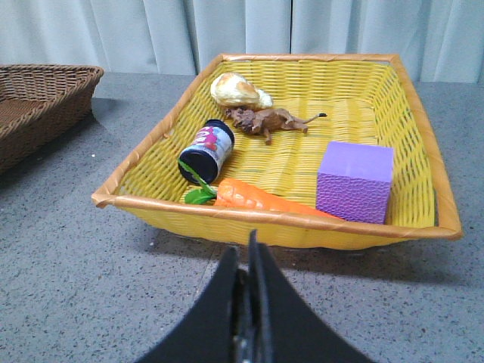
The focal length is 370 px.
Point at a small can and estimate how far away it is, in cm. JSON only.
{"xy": [212, 145], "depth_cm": 41.6}
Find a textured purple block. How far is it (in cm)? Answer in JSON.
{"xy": [355, 172], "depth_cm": 31.9}
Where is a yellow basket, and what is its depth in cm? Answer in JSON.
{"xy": [365, 92], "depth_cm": 57.9}
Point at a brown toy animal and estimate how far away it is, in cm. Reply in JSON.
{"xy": [254, 122], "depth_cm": 49.4}
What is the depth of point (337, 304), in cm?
29.5
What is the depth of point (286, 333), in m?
0.07
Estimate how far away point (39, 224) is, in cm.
39.5
